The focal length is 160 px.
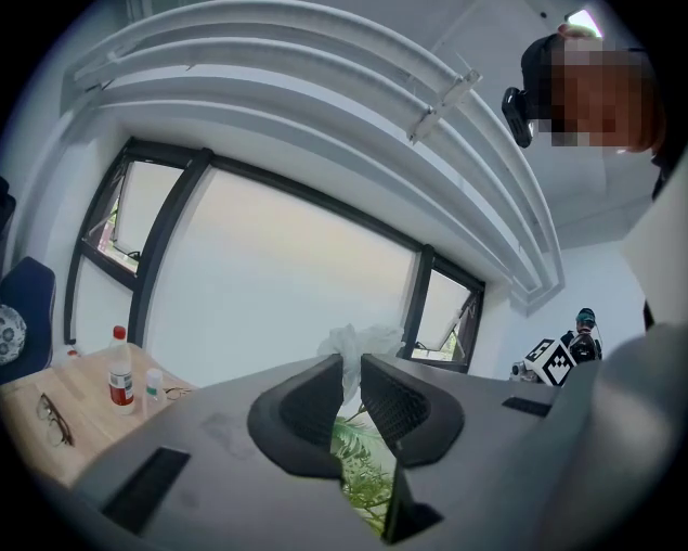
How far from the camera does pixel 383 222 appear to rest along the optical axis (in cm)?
99.6

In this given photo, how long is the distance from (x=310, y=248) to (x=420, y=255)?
0.770 meters

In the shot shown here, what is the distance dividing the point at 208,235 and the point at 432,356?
200.2cm

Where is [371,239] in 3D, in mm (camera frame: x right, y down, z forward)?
(173, -233, 1023)

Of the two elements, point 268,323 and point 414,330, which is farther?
point 414,330

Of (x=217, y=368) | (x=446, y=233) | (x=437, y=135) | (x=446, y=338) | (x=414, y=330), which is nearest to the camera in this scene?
(x=437, y=135)

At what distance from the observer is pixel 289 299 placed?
0.843 metres

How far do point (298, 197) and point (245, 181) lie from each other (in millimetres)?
331

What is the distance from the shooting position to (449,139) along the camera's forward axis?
0.510m

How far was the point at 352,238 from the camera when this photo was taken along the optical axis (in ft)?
3.221

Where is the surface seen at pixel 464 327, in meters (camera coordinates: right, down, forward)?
(1.215, 0.525, 1.395)

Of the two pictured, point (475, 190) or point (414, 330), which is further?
point (414, 330)

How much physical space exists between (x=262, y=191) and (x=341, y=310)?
82.7 cm

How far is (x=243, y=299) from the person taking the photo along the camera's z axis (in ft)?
2.500

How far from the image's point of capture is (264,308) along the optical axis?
0.797 m

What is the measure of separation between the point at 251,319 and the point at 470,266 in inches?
62.53

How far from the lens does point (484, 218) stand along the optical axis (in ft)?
2.840

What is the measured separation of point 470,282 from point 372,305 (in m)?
1.026

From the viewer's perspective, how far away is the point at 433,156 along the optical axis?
64.5 cm

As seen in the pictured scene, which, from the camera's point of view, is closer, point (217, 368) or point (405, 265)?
point (217, 368)

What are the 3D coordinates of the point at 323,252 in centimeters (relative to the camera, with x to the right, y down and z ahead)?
(-11.7, -13.3, 91.8)

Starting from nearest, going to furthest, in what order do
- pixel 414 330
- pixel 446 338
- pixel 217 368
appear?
pixel 217 368 < pixel 414 330 < pixel 446 338

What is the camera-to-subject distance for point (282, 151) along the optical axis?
24.59 inches
